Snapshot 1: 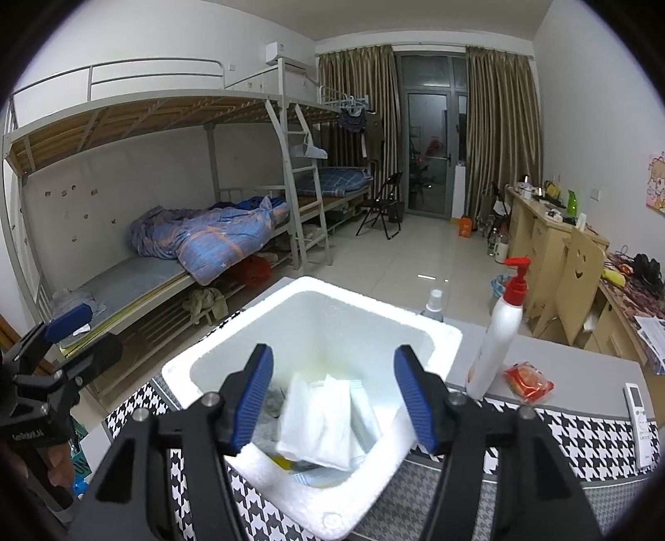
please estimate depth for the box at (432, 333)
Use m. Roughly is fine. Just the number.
0.2

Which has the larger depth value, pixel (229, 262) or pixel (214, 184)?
pixel (214, 184)

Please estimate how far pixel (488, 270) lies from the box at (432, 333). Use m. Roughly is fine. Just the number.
2.3

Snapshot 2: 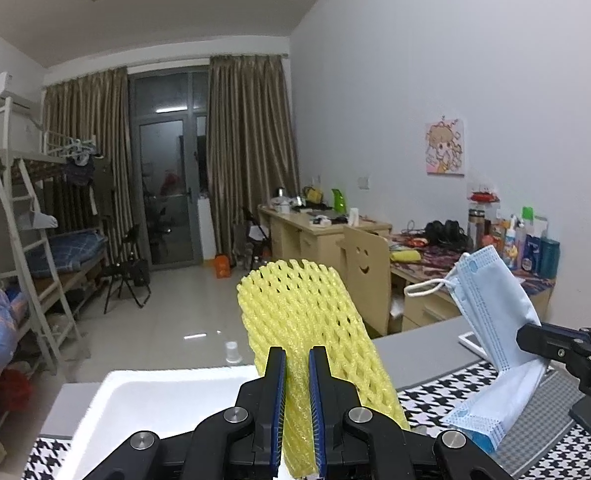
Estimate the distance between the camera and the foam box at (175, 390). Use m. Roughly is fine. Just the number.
0.2

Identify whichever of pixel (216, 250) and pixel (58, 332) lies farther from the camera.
pixel (216, 250)

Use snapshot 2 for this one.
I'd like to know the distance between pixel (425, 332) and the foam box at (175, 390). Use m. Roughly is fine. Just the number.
0.5

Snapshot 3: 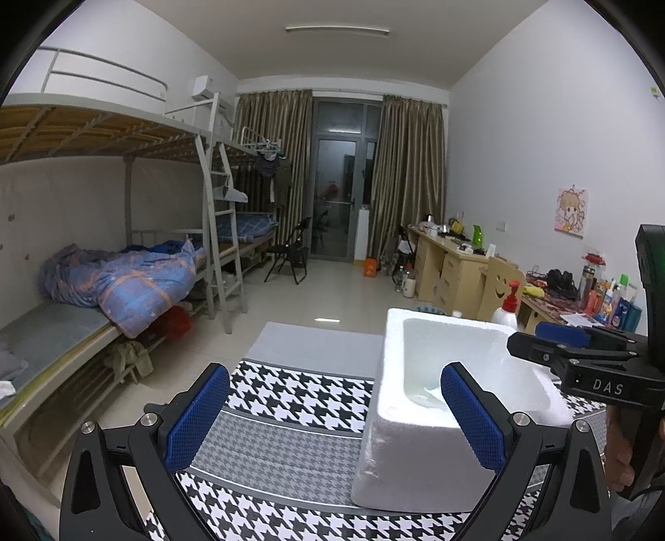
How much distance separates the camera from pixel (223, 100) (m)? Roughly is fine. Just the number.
2.6

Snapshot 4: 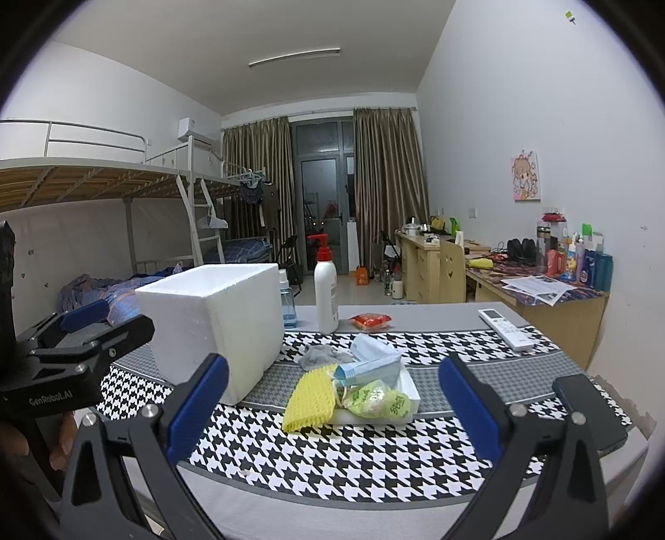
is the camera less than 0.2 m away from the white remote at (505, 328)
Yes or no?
no

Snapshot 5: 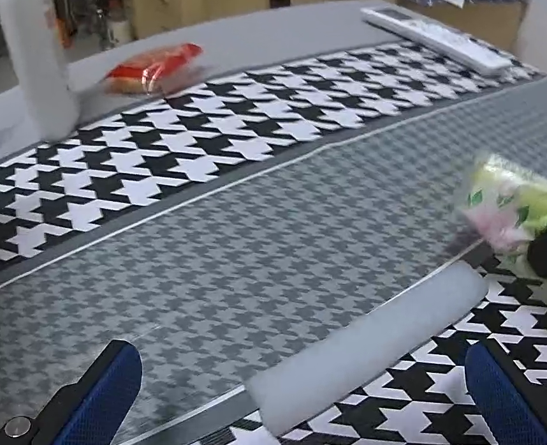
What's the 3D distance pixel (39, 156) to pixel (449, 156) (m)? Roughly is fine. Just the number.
0.3

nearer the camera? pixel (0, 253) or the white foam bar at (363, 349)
white foam bar at (363, 349)

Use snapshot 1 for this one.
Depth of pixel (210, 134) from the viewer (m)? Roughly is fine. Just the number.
2.0

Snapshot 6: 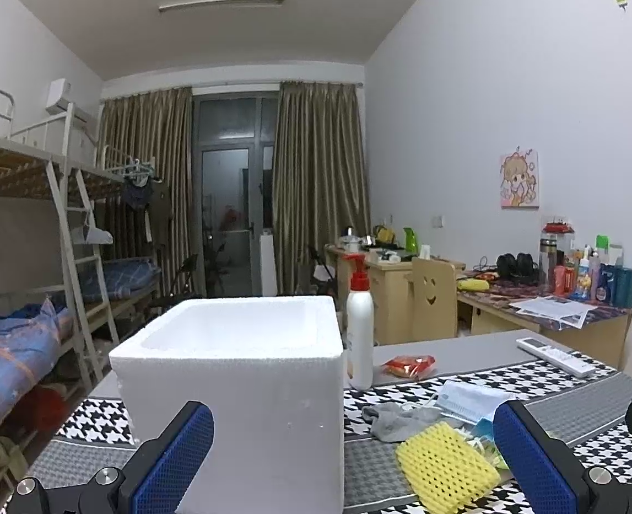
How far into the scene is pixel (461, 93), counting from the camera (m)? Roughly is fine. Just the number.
1.9

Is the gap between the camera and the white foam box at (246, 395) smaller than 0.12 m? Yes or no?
no

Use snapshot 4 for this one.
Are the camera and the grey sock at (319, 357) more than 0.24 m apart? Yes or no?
yes

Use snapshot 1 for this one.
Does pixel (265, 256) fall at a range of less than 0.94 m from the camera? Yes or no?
no

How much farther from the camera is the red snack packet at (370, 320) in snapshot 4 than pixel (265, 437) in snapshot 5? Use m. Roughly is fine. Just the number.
0.4

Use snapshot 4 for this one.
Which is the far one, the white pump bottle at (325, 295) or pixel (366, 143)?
pixel (366, 143)

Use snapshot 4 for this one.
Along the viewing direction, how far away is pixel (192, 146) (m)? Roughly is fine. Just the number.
1.7

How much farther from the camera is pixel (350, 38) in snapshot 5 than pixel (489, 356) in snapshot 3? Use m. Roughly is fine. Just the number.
0.1

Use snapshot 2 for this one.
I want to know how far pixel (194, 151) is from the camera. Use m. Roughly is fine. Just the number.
3.5

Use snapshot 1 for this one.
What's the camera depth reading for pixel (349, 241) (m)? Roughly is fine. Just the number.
2.7

